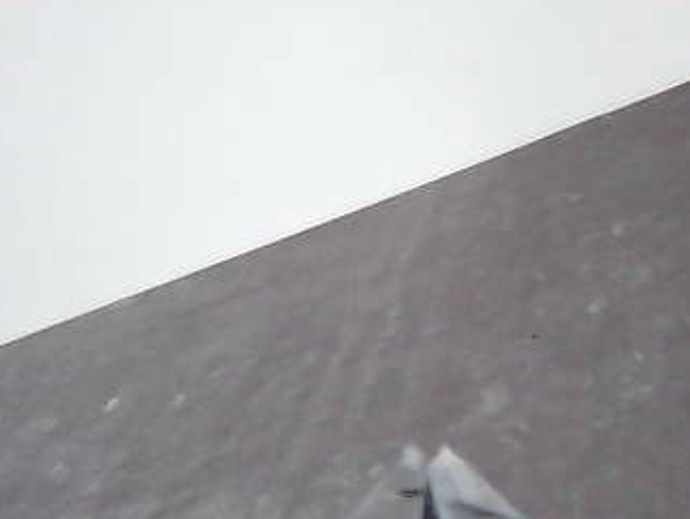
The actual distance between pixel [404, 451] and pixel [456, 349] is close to 8.7 centimeters.
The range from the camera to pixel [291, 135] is 84.6 centimeters.
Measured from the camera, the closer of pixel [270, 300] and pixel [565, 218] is pixel [565, 218].
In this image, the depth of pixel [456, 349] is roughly 59.5 centimeters.
